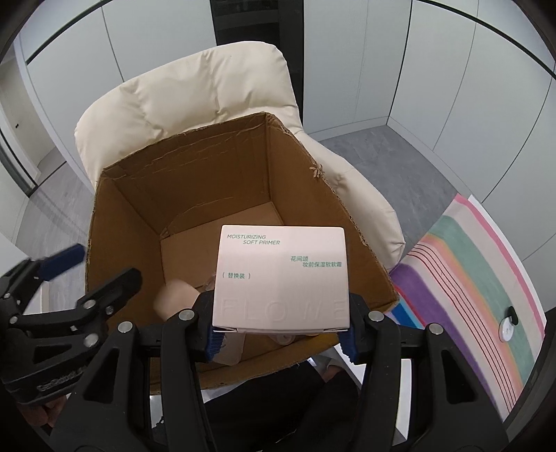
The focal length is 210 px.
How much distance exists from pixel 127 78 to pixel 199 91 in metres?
0.476

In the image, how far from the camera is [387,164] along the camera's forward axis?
1.122 m

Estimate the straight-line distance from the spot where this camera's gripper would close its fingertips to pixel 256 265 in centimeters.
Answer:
5.4

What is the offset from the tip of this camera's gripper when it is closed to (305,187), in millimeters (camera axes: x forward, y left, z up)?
(133, -32, 76)

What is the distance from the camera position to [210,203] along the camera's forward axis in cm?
41.0

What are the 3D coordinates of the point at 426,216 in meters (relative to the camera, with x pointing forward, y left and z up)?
(0.921, -0.763, 0.018)

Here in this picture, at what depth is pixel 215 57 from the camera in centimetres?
35.9

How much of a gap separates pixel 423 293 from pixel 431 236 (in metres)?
0.133

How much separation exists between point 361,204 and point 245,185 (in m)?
0.217

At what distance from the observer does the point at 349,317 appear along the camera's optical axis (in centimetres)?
7.9

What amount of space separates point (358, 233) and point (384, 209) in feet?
0.566

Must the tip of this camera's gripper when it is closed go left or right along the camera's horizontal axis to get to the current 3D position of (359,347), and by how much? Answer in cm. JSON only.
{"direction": "right", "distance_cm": 2.8}

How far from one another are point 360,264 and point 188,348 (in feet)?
0.551

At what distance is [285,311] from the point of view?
0.073m

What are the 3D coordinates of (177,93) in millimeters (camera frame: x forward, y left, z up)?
(363, 218, 271)

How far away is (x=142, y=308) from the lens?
0.245 meters

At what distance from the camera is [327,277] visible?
0.261 feet

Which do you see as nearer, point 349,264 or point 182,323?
point 182,323

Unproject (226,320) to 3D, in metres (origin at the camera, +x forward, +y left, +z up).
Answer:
(0.070, 0.019, -0.036)

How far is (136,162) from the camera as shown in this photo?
0.863ft

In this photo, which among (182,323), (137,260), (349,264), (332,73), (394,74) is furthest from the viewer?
(394,74)

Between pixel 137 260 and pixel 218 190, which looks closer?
pixel 137 260

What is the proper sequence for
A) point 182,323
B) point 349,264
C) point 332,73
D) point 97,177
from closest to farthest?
point 182,323, point 349,264, point 97,177, point 332,73

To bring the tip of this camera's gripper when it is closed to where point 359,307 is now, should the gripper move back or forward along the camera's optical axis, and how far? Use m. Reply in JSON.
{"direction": "back", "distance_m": 0.045}

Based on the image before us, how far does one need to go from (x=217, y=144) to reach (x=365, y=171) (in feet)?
3.242

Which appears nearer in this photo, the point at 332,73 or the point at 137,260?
the point at 137,260

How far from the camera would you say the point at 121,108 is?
0.314m
